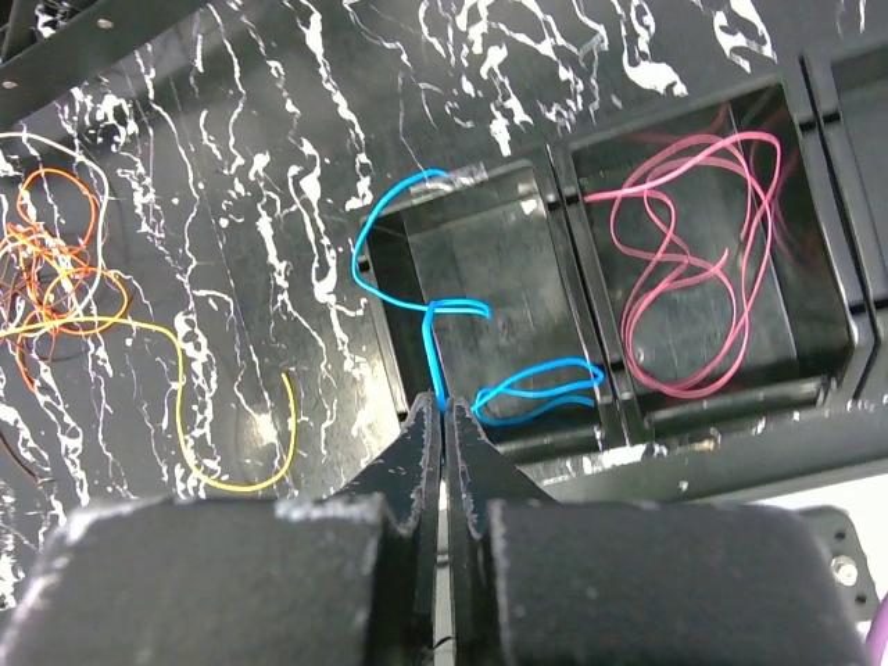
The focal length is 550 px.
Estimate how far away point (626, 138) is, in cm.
28.2
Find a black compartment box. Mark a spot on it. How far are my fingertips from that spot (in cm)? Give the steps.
Where the fingertips would meet: at (442, 409), depth ≈ 14.9 cm
Black compartment box: at (809, 350), depth ≈ 31.2 cm
Ahead = object depth − fingertip depth = 31.2 − 14.9 = 16.3 cm
Right of the fingertips ≈ 21.1 cm
Down from the fingertips ≈ -1.3 cm
Distance = √(ahead² + right² + down²) = √(16.3² + 21.1² + (-1.3)²) = 26.7 cm
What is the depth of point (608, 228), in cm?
34.8
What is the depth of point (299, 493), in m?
0.42
